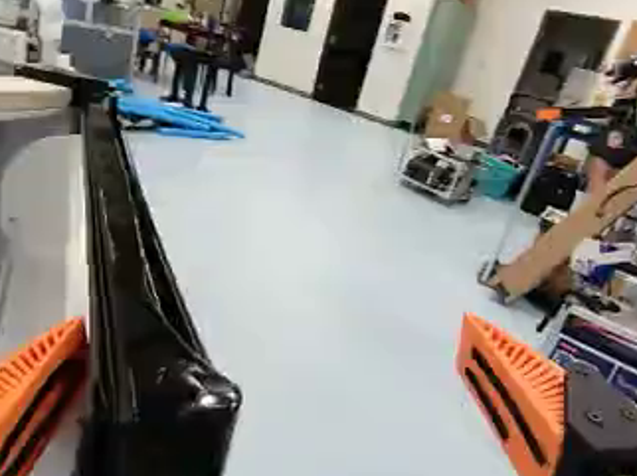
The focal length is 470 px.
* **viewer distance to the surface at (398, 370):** 1.63 m
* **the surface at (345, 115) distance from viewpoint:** 7.11 m
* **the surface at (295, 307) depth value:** 1.81 m
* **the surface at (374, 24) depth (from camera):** 6.96 m
